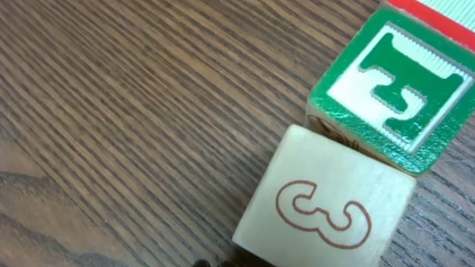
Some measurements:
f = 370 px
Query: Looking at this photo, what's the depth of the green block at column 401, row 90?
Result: Roughly 81mm.
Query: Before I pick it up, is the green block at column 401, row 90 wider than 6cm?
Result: No.
